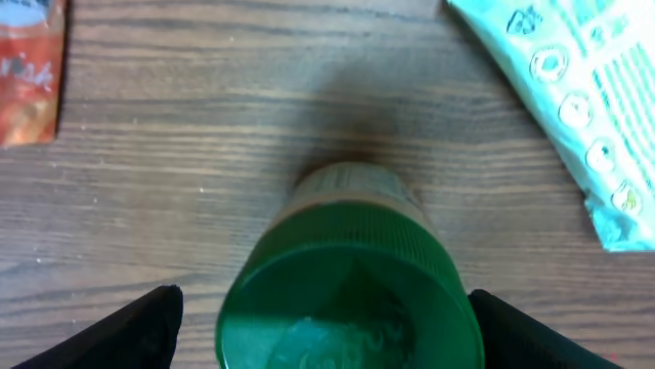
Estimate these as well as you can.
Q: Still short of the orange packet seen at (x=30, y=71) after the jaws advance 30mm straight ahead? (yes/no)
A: Yes.
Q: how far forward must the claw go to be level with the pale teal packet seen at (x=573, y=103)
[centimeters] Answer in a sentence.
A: In the pointing direction, the distance still to close between the jaws and the pale teal packet seen at (x=573, y=103) is 4.4cm.
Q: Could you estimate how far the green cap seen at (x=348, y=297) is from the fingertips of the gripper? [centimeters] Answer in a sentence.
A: Measured from the fingertips, the green cap seen at (x=348, y=297) is 2.6cm away.
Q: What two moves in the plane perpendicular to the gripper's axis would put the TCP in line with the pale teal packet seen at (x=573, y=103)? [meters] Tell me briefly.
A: Go 0.086m right and 0.049m up.
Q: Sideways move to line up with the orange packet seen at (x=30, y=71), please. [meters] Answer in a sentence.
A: The lateral move that lines the hand up with the orange packet seen at (x=30, y=71) is 0.125m left.
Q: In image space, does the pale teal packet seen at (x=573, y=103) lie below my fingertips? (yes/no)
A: No.
